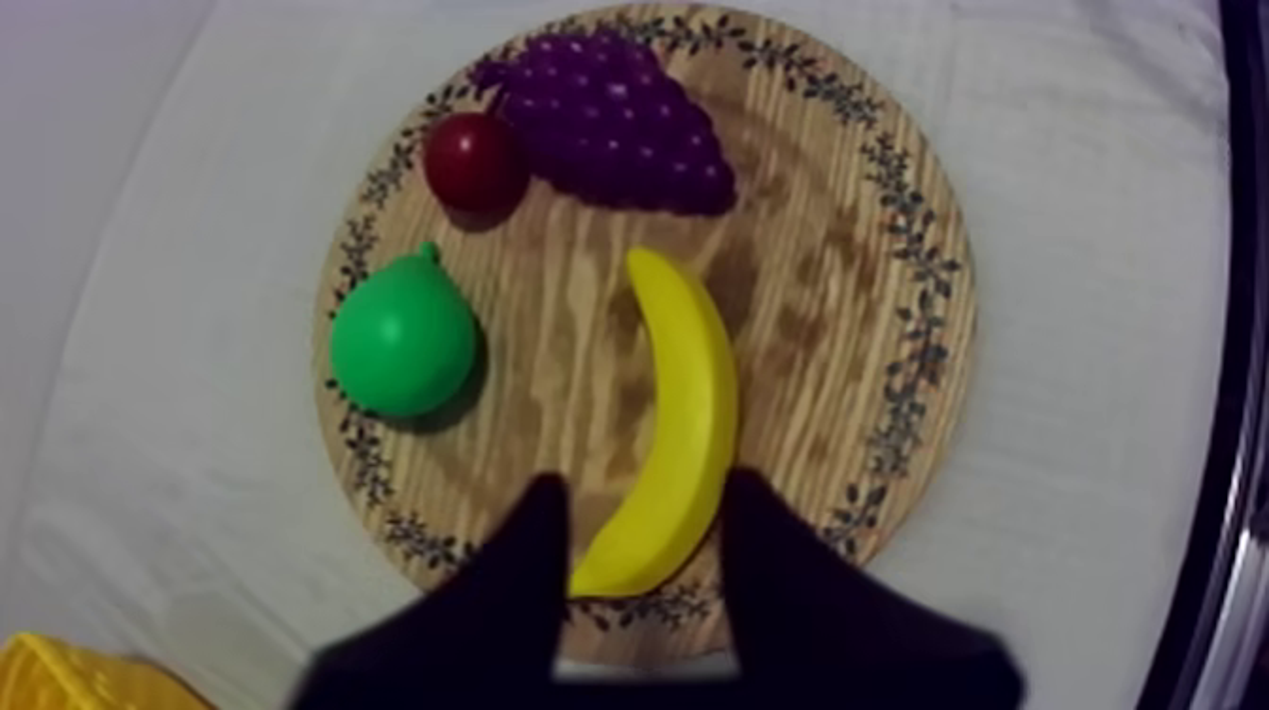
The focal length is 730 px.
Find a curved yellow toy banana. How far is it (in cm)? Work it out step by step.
Location: (650, 535)
Opposite edges: (638, 594), (694, 274)
Size in the image = √((694 - 638)² + (594 - 274)²) = 325 px
Physical size ≈ 13.8 cm
Depth = focal length × physical size / size in the image = 730 × 13.8 / 325 = 31.0 cm
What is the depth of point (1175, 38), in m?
0.29
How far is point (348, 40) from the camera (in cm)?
45.3
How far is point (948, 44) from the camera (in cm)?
33.1
